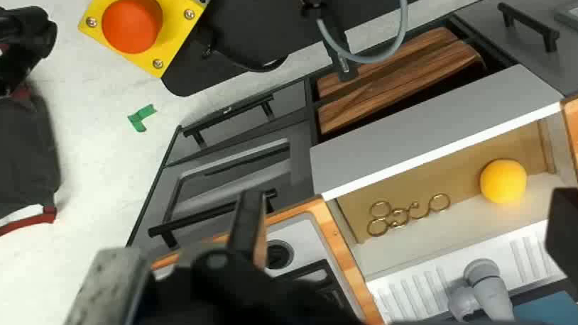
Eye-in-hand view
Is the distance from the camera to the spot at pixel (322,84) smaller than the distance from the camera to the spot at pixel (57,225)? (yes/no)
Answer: yes
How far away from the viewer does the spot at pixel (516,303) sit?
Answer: 773 mm
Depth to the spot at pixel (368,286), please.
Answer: 784 mm
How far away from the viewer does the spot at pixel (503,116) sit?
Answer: 715 mm
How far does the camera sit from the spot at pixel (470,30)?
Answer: 1039 mm
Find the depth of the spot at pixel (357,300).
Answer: 791 mm
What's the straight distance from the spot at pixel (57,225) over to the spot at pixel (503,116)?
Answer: 1226 mm
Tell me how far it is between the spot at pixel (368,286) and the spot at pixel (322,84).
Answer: 538 mm
